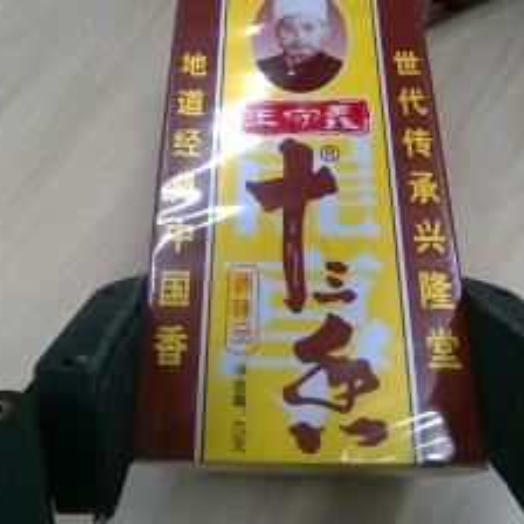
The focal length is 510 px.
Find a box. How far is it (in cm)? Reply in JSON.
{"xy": [307, 363], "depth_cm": 8.0}
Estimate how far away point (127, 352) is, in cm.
7.5
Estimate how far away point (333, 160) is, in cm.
9.2
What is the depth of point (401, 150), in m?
0.09
